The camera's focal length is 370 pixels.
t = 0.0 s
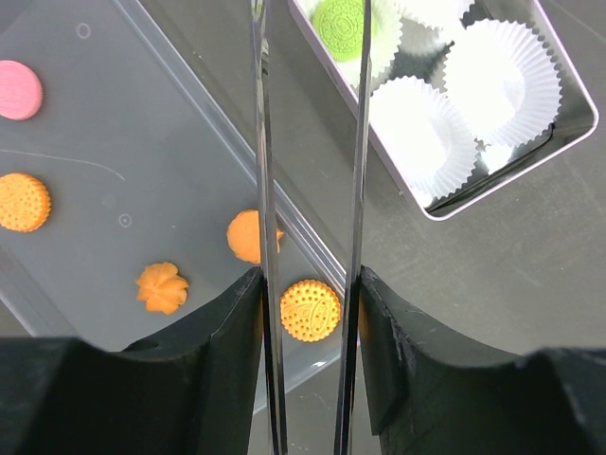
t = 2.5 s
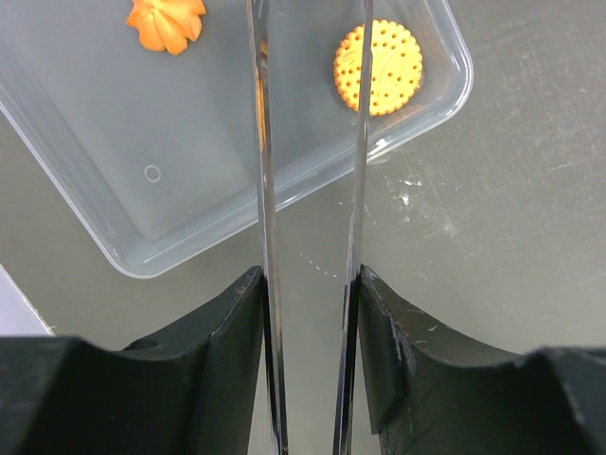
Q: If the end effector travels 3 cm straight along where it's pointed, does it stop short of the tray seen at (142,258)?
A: Yes.
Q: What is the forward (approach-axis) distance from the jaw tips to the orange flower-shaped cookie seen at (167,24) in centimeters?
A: About 13.0 cm.
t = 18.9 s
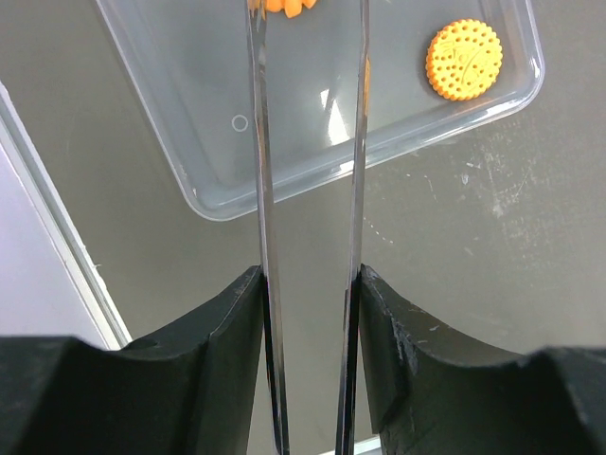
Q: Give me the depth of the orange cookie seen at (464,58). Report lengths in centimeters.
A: About 23.1 cm.
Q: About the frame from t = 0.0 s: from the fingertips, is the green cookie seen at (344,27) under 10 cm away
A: No.
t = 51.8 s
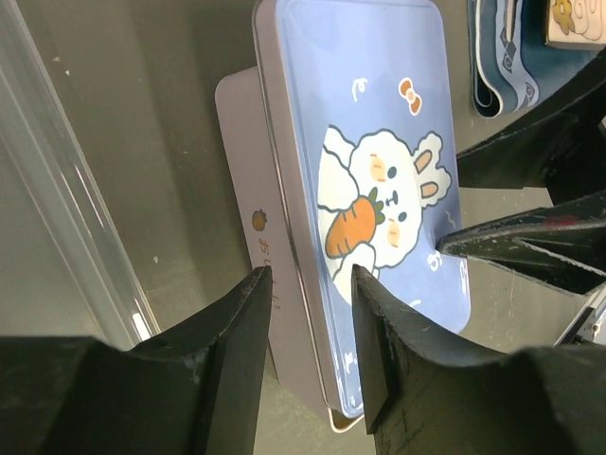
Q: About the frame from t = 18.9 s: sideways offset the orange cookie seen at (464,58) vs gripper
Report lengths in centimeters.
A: 9.6 cm right.
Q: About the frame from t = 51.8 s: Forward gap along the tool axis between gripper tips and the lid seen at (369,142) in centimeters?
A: About 5.6 cm.
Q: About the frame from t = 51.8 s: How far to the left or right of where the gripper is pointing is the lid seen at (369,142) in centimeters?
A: 2.7 cm right.
